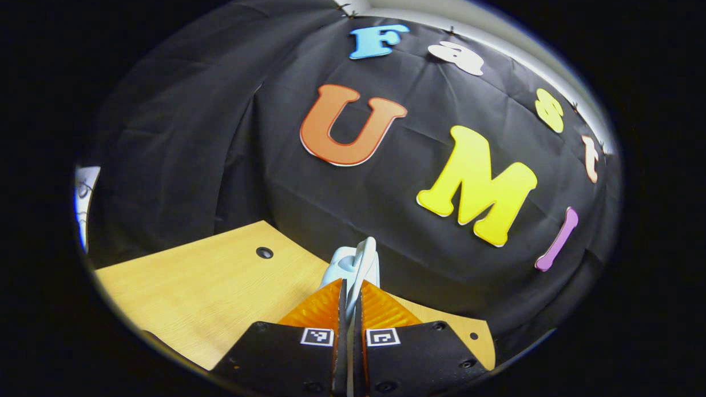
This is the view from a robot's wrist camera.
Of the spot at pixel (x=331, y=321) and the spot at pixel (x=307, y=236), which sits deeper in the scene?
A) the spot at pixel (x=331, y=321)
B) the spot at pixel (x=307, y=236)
B

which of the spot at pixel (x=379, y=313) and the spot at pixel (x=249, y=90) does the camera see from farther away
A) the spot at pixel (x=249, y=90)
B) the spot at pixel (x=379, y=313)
A

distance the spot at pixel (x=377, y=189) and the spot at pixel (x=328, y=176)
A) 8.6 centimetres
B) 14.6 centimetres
B

